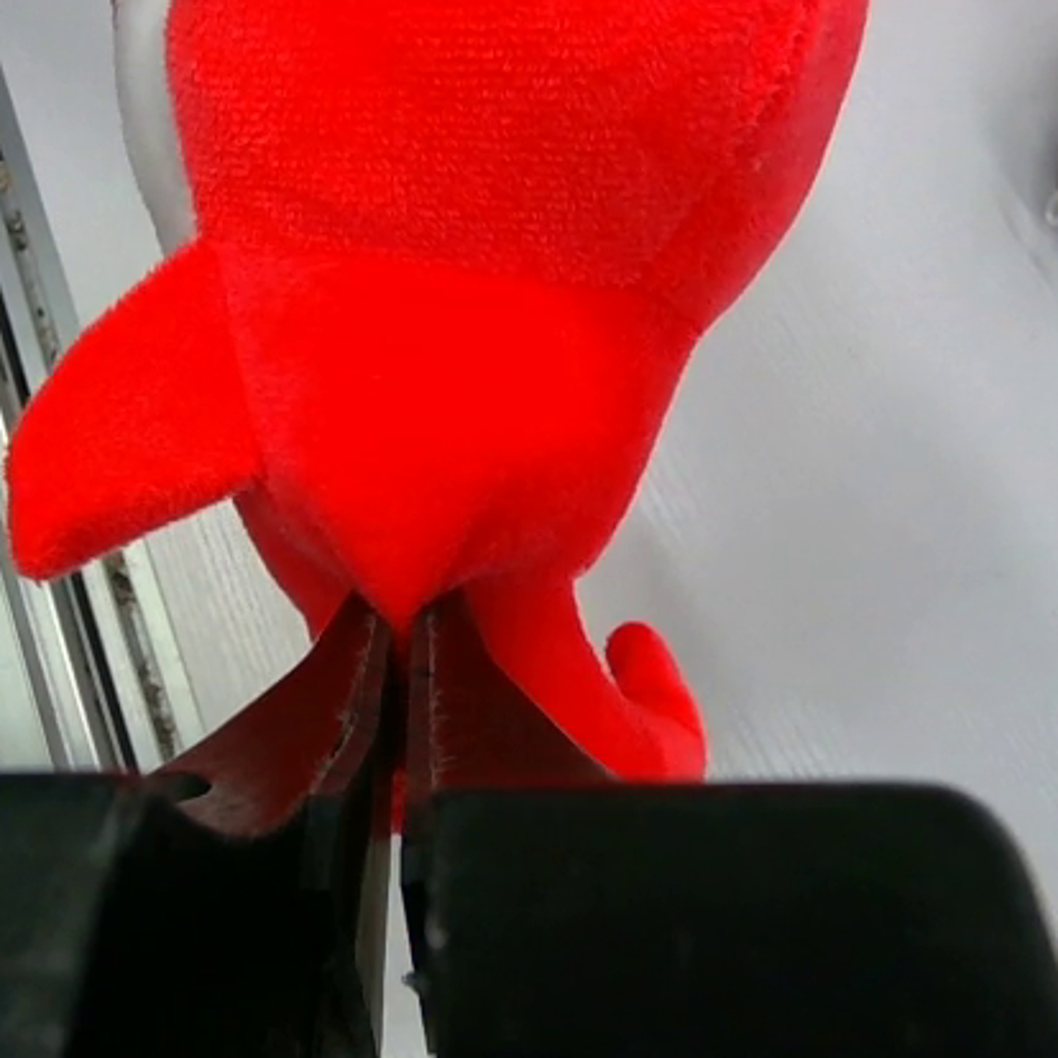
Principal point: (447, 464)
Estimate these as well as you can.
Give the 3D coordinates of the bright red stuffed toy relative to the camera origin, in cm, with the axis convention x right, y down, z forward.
(0.7, -4.2, 11.7)
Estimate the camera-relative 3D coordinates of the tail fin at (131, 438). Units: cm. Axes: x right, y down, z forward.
(-4.0, -0.3, 12.9)
